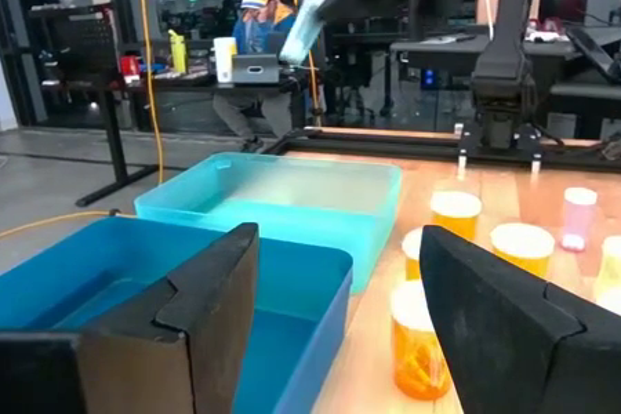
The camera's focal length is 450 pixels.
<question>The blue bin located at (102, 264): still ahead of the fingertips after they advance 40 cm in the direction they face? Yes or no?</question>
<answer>no</answer>
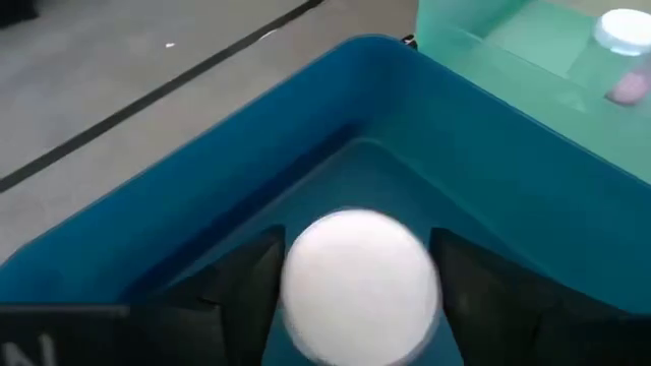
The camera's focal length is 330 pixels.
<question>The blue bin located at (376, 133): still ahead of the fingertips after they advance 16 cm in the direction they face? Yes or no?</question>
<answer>no</answer>
